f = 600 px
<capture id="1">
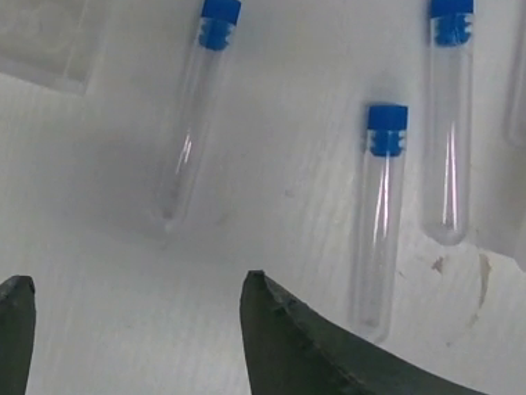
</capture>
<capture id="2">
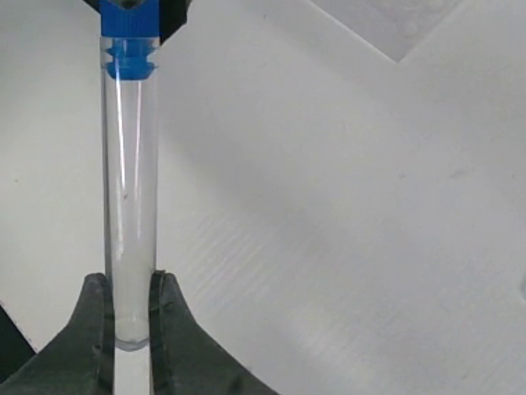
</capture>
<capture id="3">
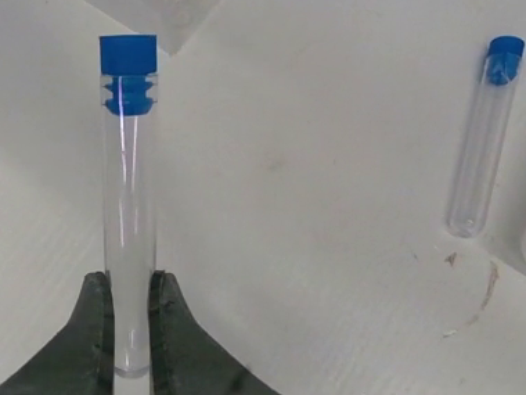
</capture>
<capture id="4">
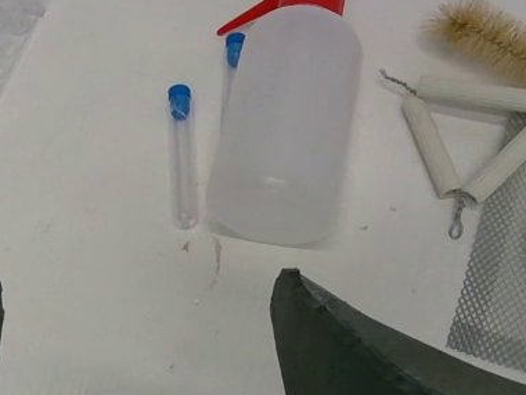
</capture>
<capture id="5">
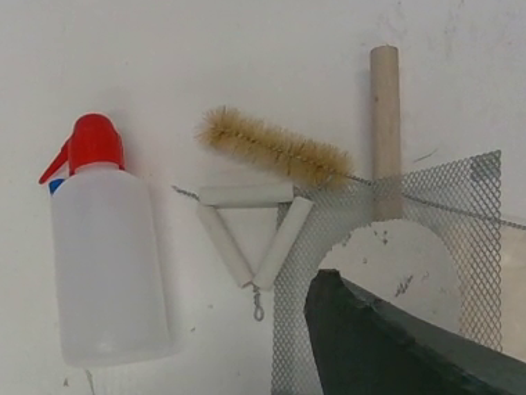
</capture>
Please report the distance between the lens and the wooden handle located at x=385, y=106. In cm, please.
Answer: 33.4 cm, roughly.
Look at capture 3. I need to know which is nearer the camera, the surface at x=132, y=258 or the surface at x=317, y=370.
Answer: The surface at x=132, y=258 is closer to the camera.
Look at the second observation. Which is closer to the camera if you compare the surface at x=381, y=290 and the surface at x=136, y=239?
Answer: It's the surface at x=136, y=239.
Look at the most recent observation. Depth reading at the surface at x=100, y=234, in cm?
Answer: Somewhere near 31.7 cm.
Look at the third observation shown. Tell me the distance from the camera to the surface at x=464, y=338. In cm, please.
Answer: I'd estimate 24.3 cm.
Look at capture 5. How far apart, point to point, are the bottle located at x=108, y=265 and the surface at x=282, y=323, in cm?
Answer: Around 10.1 cm, point to point.
